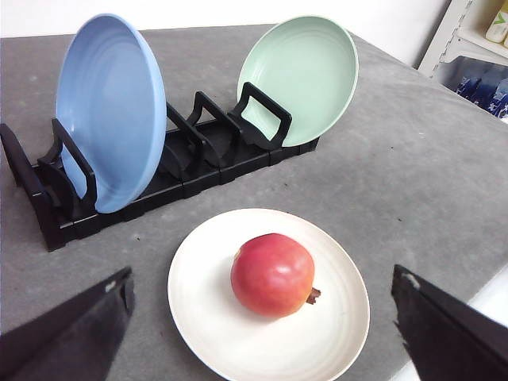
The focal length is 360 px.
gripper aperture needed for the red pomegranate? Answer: around 3.1 in
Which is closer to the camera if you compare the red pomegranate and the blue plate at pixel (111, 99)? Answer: the red pomegranate
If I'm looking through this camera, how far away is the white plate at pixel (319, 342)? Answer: around 13.8 in
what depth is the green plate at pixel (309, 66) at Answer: around 22.3 in
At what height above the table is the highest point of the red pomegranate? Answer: around 3.3 in
